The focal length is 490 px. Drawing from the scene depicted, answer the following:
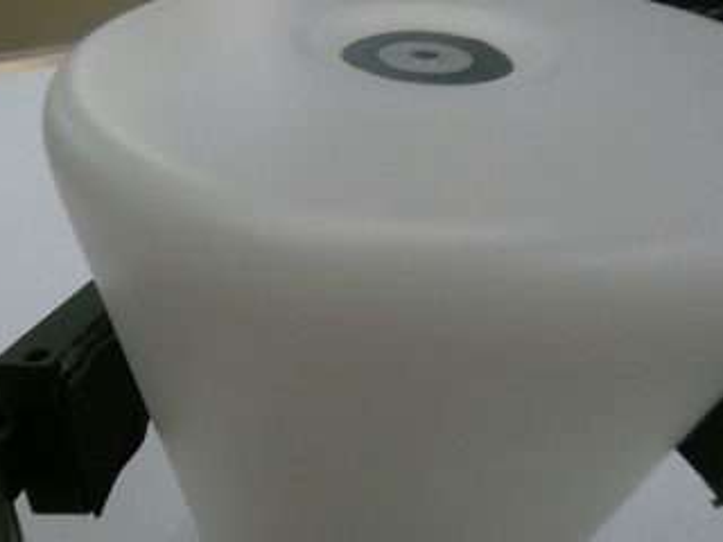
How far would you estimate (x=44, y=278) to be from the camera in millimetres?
192

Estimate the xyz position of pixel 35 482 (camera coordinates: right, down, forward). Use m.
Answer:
(-0.047, 0.031, 0.068)

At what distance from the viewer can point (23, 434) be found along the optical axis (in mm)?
65

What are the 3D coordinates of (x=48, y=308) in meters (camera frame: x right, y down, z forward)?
(-0.120, 0.014, 0.181)

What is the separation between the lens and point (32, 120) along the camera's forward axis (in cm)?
29.0

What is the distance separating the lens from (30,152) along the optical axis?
262 mm

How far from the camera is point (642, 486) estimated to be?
151 mm

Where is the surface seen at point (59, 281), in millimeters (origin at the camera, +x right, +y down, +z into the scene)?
(-123, 4, 192)

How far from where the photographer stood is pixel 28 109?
300mm

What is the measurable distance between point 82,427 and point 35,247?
175 millimetres

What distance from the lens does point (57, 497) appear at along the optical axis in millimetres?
69

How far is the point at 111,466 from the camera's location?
0.075 metres

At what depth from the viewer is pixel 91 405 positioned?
2.71 inches

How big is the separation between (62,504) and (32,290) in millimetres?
147

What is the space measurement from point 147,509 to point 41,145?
0.230 meters
